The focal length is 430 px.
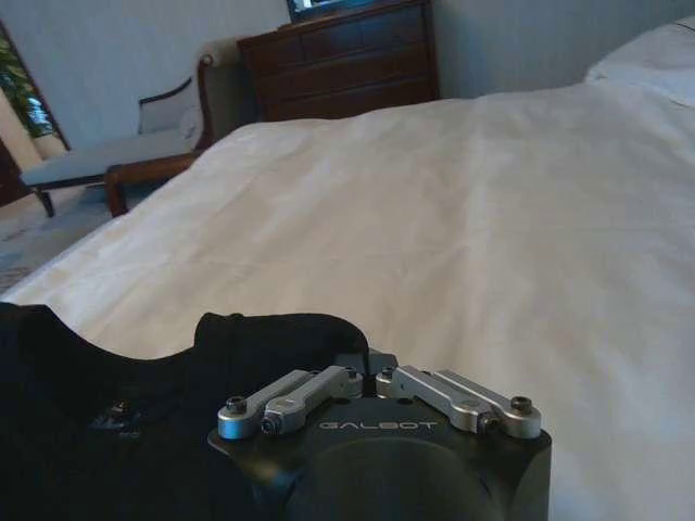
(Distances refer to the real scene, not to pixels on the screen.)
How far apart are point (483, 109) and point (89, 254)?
2.797ft

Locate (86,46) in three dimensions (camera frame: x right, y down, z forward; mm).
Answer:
(-1996, -1695, 3274)

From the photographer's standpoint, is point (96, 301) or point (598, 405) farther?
point (96, 301)

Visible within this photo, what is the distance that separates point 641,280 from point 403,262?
20.8 cm

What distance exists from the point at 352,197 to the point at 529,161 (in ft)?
0.83

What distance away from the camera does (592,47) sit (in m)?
2.60

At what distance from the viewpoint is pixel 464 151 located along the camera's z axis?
2.316 ft

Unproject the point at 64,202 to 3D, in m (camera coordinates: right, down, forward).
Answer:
(-2.377, -0.525, 3.599)

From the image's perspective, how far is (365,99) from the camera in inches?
101.51

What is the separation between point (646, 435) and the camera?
0.24 m

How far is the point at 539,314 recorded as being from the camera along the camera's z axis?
335mm

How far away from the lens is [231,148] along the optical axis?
1.10 m

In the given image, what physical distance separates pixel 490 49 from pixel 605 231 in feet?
9.08

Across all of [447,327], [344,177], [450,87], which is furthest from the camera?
[450,87]

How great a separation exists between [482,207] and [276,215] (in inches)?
11.46

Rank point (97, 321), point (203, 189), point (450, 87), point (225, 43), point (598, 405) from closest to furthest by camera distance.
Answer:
point (598, 405)
point (97, 321)
point (203, 189)
point (225, 43)
point (450, 87)

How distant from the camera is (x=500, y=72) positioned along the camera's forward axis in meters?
2.78

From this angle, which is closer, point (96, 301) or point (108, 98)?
point (96, 301)

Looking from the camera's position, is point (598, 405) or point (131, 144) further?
point (131, 144)

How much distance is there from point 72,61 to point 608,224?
4.14 m

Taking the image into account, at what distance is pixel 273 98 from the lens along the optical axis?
269.4 cm

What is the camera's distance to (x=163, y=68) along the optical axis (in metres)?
3.24

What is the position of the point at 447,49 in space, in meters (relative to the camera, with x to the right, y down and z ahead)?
(0.688, -1.409, 2.774)
